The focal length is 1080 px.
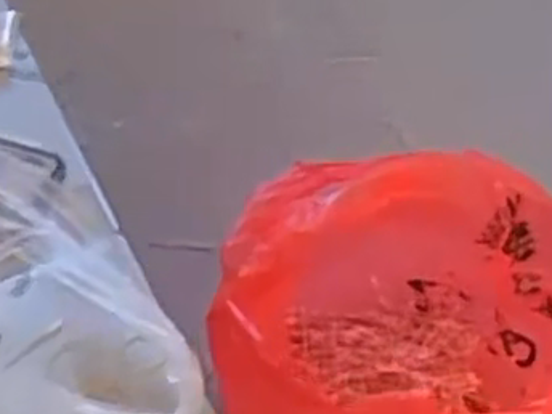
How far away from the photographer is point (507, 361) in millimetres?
1062

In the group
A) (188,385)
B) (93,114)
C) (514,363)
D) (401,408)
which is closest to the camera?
(188,385)

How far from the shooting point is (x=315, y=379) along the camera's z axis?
110.9cm

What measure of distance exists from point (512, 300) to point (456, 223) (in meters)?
0.095

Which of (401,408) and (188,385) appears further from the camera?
(401,408)

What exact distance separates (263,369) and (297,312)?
347 mm

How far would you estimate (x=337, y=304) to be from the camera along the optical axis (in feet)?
3.781

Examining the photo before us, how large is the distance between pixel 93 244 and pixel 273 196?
0.299 metres

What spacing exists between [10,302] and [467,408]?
0.561 meters

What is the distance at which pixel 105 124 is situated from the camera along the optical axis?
139.5cm

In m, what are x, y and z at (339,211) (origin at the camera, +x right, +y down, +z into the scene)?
(0.054, 0.003, 0.916)

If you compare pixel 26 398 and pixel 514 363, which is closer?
pixel 26 398

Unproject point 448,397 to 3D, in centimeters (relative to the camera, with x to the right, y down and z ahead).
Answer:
(17.6, 19.4, 108.7)

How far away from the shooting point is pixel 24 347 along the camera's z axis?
672 millimetres

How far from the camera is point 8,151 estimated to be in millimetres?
750

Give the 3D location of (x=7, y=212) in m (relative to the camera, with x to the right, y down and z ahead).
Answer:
(-0.169, 0.004, 0.701)

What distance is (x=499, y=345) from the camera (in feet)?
3.496

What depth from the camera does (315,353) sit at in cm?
112.9

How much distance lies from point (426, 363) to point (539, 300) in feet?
0.528

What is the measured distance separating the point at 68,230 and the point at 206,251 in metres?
0.596

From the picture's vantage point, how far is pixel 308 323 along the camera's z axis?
1160 millimetres

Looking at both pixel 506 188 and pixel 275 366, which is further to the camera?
pixel 506 188

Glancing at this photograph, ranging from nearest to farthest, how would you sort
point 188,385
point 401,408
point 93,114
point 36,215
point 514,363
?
point 188,385, point 36,215, point 401,408, point 514,363, point 93,114
